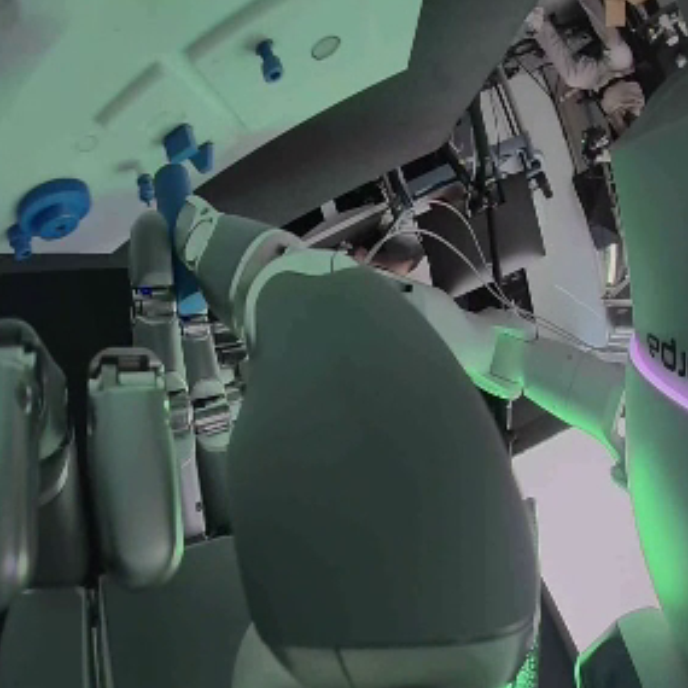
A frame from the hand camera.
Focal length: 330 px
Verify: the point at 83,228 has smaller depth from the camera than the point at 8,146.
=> No
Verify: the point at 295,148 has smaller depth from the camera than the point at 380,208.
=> Yes
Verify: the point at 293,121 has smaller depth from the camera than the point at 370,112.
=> Yes
